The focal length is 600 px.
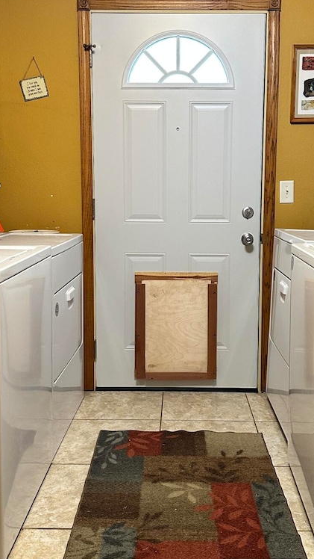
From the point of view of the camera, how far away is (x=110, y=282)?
3256 mm

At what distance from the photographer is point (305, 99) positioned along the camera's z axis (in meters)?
3.07

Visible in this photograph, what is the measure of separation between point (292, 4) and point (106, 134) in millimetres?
1169

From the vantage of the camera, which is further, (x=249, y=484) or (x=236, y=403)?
(x=236, y=403)

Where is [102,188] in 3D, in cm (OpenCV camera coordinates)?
(-29, -49, 319)

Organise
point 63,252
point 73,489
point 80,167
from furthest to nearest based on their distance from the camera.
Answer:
1. point 80,167
2. point 63,252
3. point 73,489

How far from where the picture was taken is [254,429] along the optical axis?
2.80 m

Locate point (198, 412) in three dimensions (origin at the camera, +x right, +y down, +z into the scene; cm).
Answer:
(21, 66, 302)

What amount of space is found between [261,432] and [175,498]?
0.70m

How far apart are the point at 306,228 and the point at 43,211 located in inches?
55.6

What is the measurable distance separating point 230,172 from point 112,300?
0.94m

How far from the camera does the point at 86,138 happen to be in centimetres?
313

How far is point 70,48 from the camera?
3074 millimetres

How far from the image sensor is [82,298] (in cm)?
324

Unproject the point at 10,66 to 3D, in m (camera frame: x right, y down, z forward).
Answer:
(-0.77, -1.11, 3.10)

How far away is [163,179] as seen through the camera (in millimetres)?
3165

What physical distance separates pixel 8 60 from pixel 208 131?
1105 millimetres

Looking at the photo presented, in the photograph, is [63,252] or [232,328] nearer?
[63,252]

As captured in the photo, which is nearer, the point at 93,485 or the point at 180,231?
the point at 93,485

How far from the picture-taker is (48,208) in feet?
10.5

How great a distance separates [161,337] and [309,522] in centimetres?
140

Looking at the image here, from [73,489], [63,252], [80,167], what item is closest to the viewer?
[73,489]

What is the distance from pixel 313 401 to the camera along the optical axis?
78.0 inches
